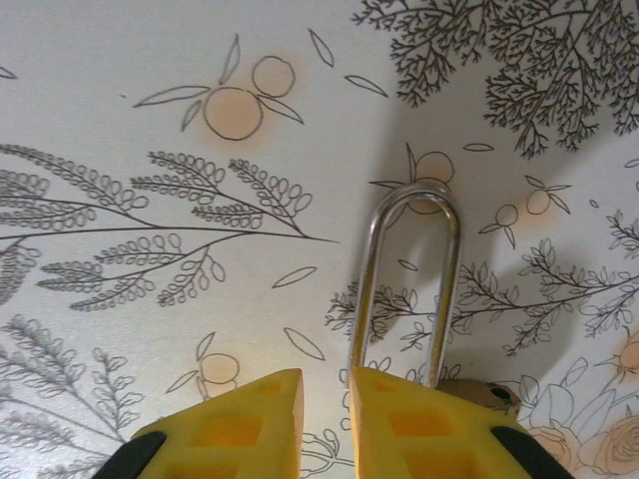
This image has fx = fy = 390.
[INFO] estimated depth of the point at (191, 259): 87 mm
[INFO] estimated depth of the point at (146, 410): 95 mm
[INFO] estimated depth of the point at (74, 41): 71 mm
